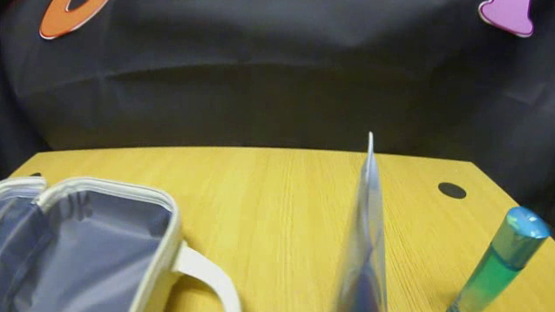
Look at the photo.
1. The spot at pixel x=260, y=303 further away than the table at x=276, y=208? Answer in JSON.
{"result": false}
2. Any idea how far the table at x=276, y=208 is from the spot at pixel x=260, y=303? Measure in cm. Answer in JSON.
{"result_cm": 15.7}
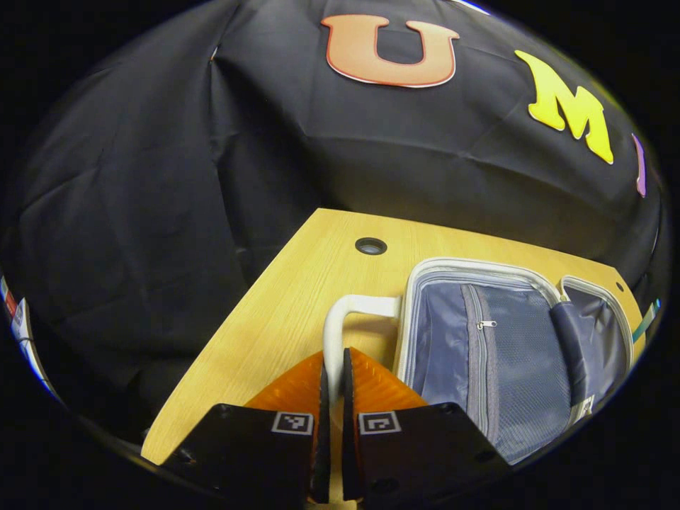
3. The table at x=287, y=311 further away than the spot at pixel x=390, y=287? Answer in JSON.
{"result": false}
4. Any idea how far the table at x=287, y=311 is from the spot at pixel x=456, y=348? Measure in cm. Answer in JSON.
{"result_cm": 16.1}
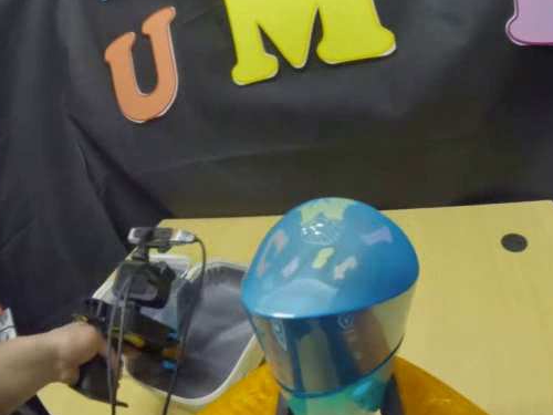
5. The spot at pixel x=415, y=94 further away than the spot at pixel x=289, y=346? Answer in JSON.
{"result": true}
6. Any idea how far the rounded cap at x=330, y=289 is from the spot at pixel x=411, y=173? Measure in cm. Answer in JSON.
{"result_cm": 77.1}
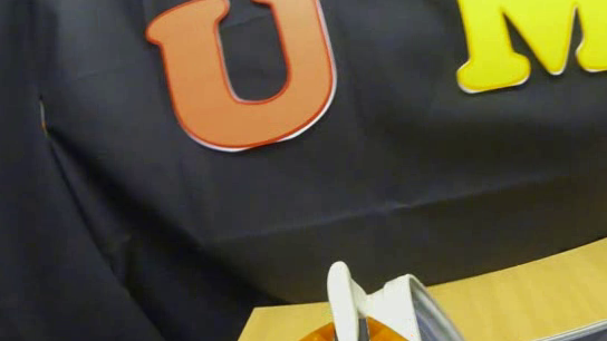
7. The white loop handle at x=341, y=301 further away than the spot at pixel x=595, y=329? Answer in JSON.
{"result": false}
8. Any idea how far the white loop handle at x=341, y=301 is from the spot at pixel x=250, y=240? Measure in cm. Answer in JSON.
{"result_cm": 44.6}
